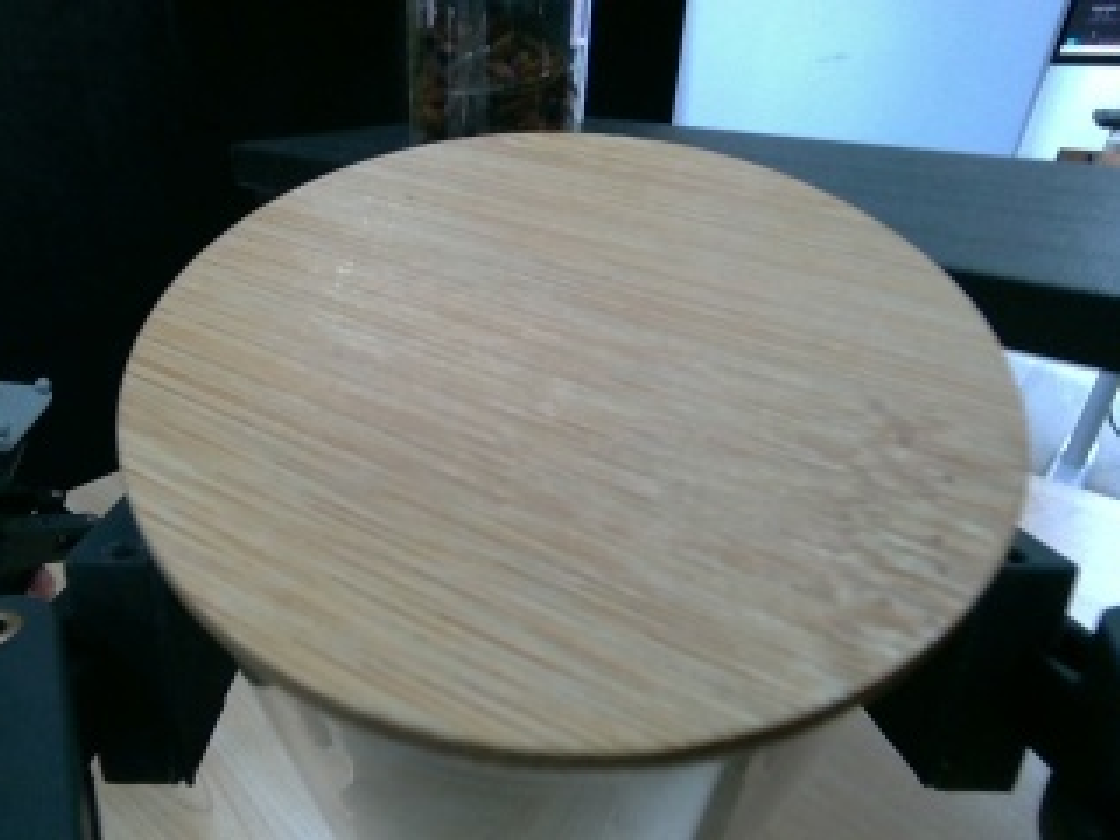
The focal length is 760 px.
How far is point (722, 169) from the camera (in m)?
0.105
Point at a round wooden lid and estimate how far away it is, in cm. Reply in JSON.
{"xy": [575, 428], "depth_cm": 7.3}
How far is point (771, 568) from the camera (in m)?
0.062
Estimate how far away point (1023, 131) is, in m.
1.443
